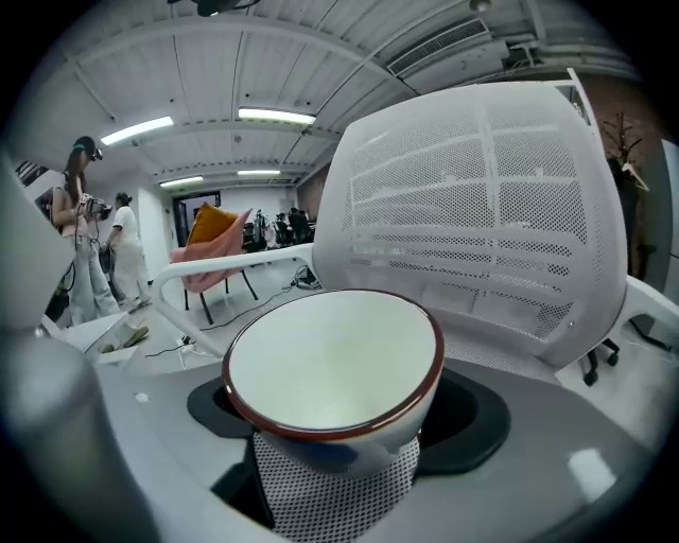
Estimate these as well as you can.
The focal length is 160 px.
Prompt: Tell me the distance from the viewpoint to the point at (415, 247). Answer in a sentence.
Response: Looking through the camera, the point at (415, 247) is about 214 millimeters away.

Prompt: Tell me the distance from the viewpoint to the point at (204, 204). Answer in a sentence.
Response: Looking through the camera, the point at (204, 204) is about 882 millimeters away.

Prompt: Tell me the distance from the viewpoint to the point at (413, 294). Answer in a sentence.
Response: Looking through the camera, the point at (413, 294) is about 233 millimeters away.

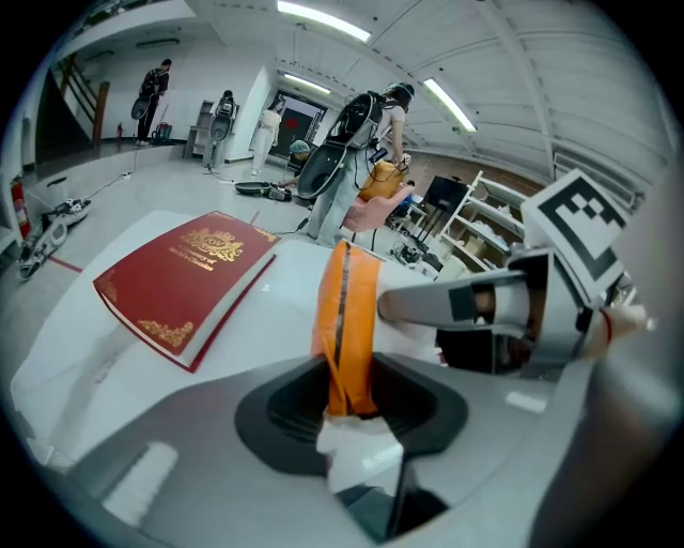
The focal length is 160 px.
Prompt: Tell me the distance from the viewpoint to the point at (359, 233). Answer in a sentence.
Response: Looking through the camera, the point at (359, 233) is about 2261 millimeters away.

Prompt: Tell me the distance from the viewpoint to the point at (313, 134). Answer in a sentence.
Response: Looking through the camera, the point at (313, 134) is about 4630 millimeters away.

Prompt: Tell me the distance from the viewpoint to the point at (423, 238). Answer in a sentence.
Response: Looking through the camera, the point at (423, 238) is about 3617 millimeters away.

